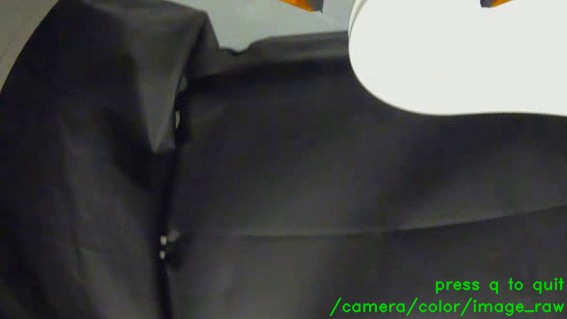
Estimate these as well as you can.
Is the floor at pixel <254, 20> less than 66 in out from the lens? Yes.
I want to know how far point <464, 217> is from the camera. 23.5 in.
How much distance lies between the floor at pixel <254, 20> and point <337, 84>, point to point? 12.4 in.
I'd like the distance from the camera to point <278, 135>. 31.7 in.
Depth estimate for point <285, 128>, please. 31.8 in.
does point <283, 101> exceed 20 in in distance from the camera Yes.
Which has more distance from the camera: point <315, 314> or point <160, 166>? Point <160, 166>.
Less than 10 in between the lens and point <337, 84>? No.
